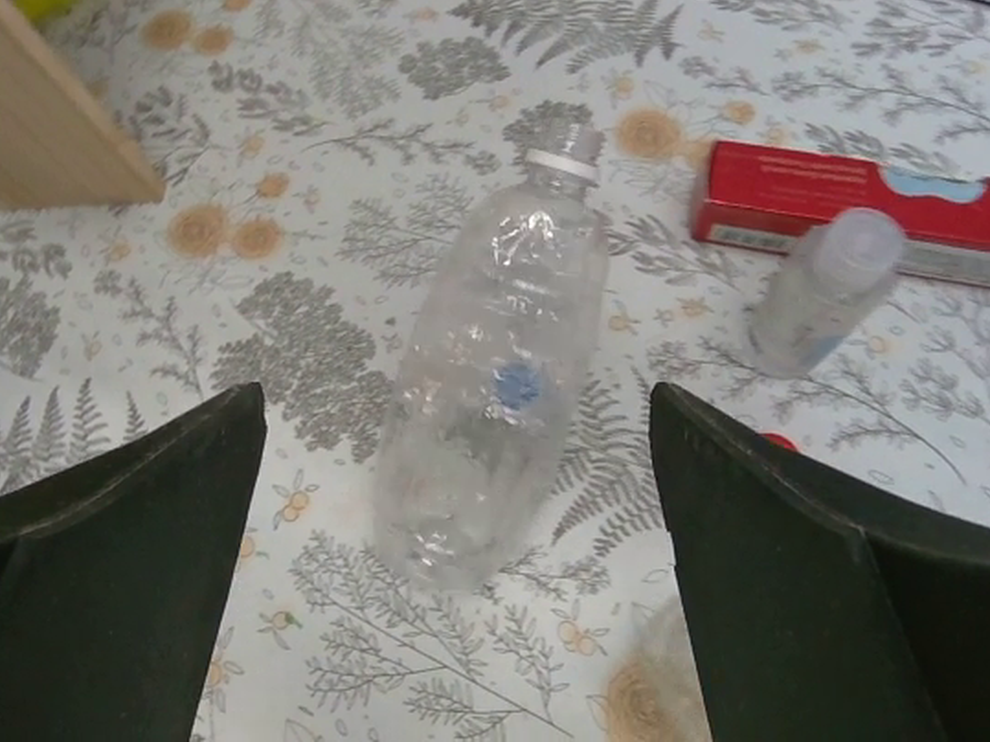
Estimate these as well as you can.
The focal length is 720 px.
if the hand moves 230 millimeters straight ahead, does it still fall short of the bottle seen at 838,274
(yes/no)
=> No
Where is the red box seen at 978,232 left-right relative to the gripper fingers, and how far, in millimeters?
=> Best guess: 249 millimeters right.
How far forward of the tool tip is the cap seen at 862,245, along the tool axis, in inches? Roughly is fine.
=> Something like 5 inches.
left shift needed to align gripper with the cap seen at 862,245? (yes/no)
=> No
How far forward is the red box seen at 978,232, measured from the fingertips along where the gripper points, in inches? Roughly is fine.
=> 7 inches or so.
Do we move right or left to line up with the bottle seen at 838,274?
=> Confirmed: right.
